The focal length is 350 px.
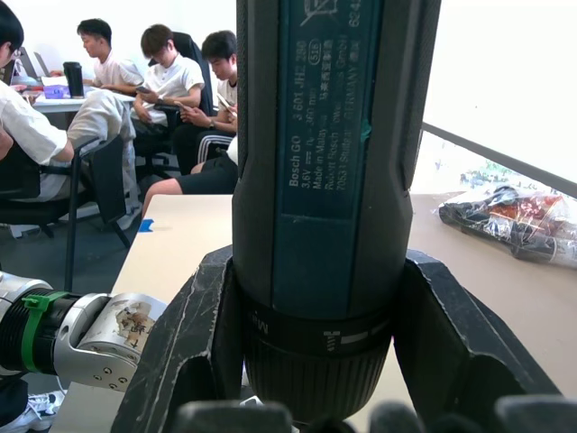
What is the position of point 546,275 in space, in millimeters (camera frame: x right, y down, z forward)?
(357, 83, 489)

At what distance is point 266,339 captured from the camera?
0.075 metres

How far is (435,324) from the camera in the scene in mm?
63

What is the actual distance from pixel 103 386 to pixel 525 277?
511 millimetres

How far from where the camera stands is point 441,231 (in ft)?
1.980

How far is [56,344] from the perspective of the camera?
0.751 ft

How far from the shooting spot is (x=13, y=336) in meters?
0.235

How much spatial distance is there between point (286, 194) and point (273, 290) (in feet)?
0.063

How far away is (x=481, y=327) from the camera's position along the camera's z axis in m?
0.060

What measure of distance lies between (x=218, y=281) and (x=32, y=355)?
24.2 centimetres

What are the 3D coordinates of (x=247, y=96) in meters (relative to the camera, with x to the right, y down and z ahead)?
(-0.008, -0.021, 0.062)

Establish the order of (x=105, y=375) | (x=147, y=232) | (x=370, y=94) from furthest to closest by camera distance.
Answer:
(x=147, y=232), (x=105, y=375), (x=370, y=94)

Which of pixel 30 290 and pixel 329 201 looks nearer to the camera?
pixel 329 201

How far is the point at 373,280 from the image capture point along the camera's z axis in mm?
68

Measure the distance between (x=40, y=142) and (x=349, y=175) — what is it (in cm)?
141.6

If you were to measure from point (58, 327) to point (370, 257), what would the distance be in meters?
0.248

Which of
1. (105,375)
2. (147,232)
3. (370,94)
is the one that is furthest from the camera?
(147,232)

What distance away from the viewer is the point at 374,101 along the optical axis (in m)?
0.058

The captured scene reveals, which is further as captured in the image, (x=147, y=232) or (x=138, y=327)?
(x=147, y=232)

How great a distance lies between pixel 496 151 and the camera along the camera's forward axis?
3.133 feet

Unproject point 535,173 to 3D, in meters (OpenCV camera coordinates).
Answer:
(0.571, -0.098, 0.820)

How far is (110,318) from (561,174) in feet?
2.960

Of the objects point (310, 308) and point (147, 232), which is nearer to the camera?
point (310, 308)
